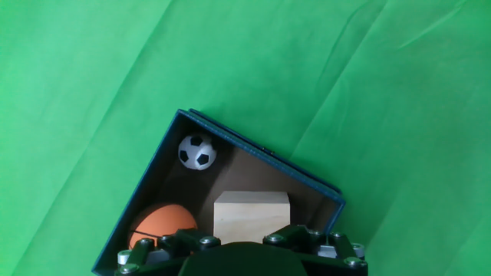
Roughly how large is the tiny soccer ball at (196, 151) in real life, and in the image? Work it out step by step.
Actual size ≈ 3.2 cm
Opposite edges: (179, 151), (215, 151)
Size in pixels = 215 − 179 = 36 px
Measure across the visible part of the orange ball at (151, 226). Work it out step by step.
Actual size ≈ 5.0 cm
Opposite edges: (130, 235), (188, 211)
Size in pixels = √((188 − 130)² + (235 − 211)²) = 63 px
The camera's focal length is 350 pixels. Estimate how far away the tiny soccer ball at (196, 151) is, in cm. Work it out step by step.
Depth = focal length × actual size ÷ size in pixels = 350 × 3.2 ÷ 36 = 31.1 cm
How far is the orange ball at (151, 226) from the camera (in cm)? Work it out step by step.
Depth = focal length × actual size ÷ size in pixels = 350 × 5.0 ÷ 63 = 27.8 cm
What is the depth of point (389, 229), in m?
0.325
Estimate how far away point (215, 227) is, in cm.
26.9
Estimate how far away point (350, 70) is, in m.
0.329
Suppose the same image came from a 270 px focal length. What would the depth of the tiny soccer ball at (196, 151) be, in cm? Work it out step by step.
Depth = focal length × actual size ÷ size in pixels = 270 × 3.2 ÷ 36 = 24.0 cm
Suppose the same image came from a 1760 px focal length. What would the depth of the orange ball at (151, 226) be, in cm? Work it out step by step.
Depth = focal length × actual size ÷ size in pixels = 1760 × 5.0 ÷ 63 = 139.7 cm
